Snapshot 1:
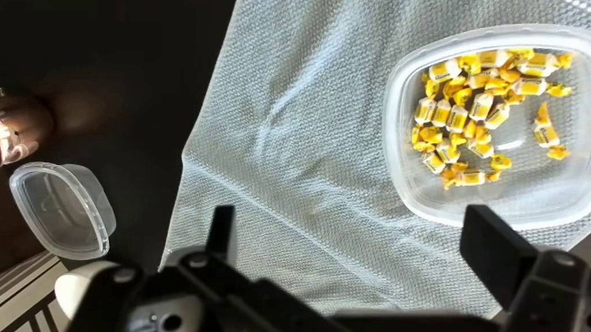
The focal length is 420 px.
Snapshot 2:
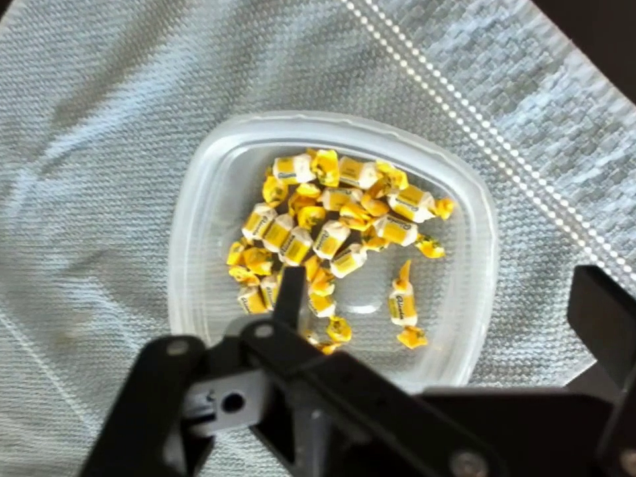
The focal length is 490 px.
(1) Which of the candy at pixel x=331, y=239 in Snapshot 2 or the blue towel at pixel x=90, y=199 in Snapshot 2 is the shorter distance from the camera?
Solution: The candy.
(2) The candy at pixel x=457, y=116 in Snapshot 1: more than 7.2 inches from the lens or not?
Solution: Yes.
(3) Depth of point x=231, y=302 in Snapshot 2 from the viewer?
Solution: 12.3 inches.
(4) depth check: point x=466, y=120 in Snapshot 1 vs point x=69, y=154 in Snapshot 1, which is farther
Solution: Point x=69, y=154 in Snapshot 1.
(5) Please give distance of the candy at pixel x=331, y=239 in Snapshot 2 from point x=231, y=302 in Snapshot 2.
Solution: 3.1 inches.
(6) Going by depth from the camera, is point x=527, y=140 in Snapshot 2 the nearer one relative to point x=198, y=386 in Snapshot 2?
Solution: No.
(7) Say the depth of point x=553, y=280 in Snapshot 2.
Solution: 10.4 inches.
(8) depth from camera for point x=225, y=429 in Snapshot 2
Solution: 4.6 inches.
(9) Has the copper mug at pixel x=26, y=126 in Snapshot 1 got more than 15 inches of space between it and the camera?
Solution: Yes.
